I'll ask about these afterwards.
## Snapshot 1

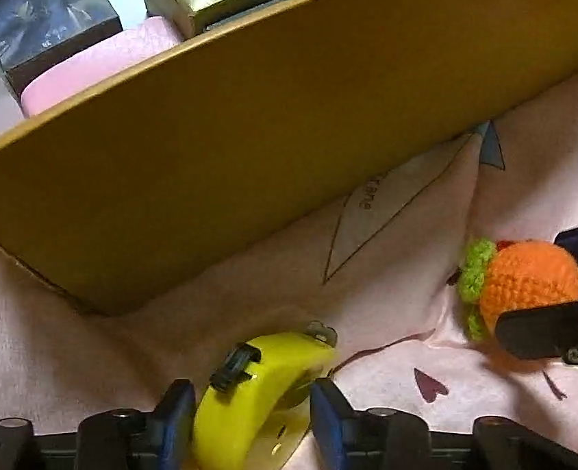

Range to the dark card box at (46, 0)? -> 212 millimeters
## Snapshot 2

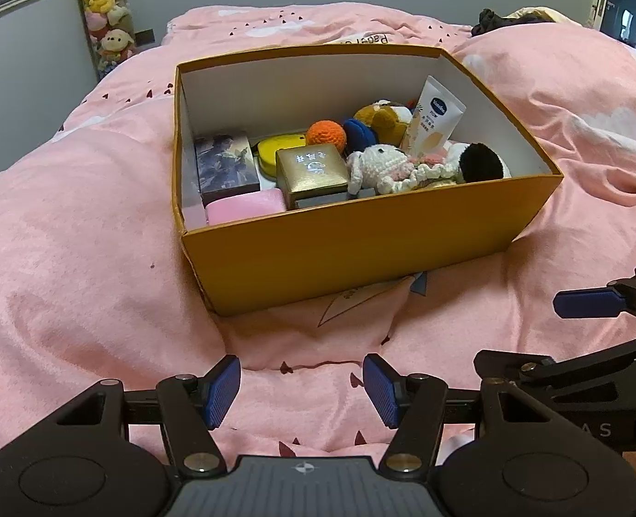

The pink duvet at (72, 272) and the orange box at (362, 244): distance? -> 184 millimeters
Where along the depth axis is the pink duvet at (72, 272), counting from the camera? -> 151 millimeters
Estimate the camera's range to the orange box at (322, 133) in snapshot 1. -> 145 millimeters
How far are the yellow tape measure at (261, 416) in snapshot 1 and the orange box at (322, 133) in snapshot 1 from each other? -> 82 millimeters
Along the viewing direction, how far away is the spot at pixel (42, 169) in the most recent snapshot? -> 195 millimeters
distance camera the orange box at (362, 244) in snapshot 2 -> 238 millimeters
